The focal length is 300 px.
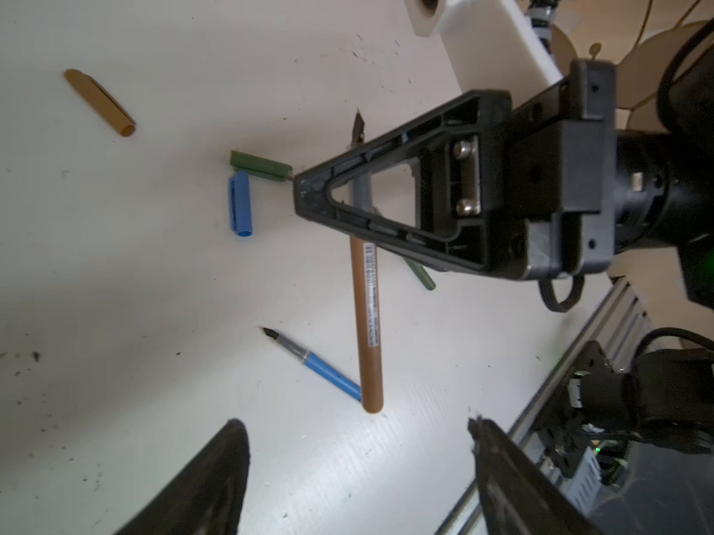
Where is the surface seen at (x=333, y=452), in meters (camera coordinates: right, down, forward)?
(-0.020, 0.146, 0.252)

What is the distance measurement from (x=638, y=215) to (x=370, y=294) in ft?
0.394

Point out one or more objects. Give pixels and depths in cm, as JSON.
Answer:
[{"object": "blue pen", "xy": [320, 368], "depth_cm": 25.8}, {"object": "orange-brown pen", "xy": [365, 315], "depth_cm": 13.2}, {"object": "green cap", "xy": [259, 166], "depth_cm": 28.8}]

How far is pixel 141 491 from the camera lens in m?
0.196

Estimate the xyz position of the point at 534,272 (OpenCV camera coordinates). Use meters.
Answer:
(0.059, 0.001, 0.098)

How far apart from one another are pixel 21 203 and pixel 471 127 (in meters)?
0.295

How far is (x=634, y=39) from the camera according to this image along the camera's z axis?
467 mm

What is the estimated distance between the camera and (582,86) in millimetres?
91

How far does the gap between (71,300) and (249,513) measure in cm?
18.7

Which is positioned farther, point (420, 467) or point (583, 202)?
point (420, 467)

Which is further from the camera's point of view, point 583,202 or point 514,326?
point 514,326

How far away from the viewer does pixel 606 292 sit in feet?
1.736

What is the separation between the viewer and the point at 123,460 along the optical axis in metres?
0.196

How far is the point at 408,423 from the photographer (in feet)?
0.947

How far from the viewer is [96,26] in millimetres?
272

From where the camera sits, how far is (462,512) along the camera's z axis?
0.285 metres

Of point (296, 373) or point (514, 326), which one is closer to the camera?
point (296, 373)

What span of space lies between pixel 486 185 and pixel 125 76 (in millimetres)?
327
